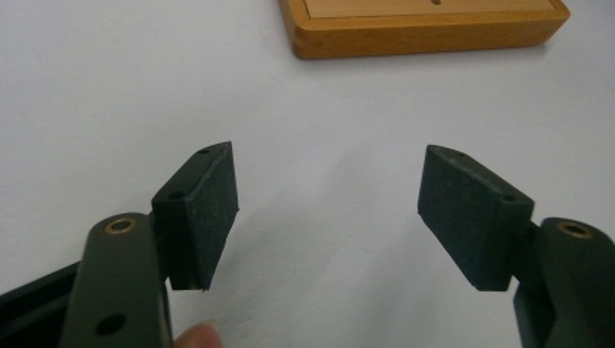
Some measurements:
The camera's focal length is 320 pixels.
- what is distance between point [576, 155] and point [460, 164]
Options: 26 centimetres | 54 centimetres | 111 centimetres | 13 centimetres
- 13 centimetres
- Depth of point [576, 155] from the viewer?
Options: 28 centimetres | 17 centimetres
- 17 centimetres
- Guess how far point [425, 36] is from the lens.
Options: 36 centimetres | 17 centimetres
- 17 centimetres
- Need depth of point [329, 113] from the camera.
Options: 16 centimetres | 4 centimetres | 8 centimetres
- 16 centimetres
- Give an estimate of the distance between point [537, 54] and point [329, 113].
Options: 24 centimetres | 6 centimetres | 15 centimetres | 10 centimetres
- 15 centimetres
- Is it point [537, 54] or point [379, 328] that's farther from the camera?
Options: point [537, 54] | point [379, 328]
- point [537, 54]
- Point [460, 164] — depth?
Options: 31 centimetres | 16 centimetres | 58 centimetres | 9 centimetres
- 9 centimetres
